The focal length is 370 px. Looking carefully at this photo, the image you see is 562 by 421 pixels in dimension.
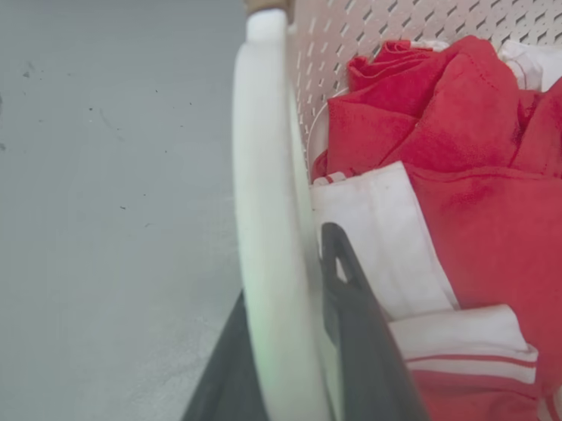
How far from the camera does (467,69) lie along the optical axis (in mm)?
179

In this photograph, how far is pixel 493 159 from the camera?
16.7 cm

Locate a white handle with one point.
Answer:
[265, 200]

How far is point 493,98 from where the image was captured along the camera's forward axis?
0.583ft

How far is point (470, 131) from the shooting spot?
0.550ft

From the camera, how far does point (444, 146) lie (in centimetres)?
16.5

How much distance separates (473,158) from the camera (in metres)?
0.17

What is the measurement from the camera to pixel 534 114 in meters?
0.18
